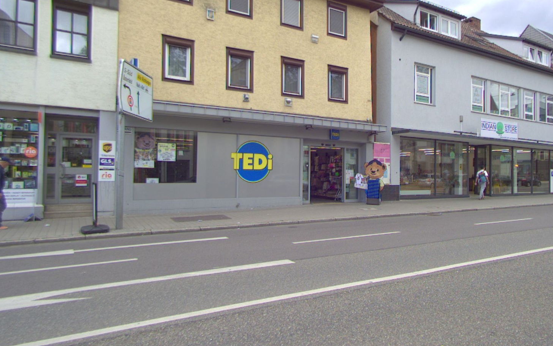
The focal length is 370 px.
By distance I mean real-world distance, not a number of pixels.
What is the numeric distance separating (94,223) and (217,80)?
6.52 meters

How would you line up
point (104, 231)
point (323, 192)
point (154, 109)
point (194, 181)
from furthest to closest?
point (323, 192)
point (194, 181)
point (154, 109)
point (104, 231)

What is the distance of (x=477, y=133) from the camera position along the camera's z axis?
18.9 m

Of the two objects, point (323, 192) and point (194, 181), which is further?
point (323, 192)

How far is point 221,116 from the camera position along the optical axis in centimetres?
1331

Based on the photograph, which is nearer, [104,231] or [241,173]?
[104,231]

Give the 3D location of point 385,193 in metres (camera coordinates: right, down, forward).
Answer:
(5.09, 0.94, 17.20)

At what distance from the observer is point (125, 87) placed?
9.68 m

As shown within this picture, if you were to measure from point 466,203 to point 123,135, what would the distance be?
44.6 feet

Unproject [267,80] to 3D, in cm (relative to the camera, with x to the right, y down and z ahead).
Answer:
(-33, -342, 1452)

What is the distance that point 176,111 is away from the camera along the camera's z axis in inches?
499

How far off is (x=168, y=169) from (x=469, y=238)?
31.5 ft

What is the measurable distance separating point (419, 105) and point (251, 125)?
30.1ft

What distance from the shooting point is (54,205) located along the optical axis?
464 inches

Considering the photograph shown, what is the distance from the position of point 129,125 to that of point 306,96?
6826 millimetres

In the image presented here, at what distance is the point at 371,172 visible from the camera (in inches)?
636

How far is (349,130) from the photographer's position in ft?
53.1

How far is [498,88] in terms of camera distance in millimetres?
21560

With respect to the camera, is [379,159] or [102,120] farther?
[379,159]

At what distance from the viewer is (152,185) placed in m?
12.7

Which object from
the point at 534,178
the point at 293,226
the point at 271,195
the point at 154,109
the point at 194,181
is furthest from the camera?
the point at 534,178

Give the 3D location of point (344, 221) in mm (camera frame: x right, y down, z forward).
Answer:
(2007, 1361, 10920)

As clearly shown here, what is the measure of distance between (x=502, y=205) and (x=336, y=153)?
768cm
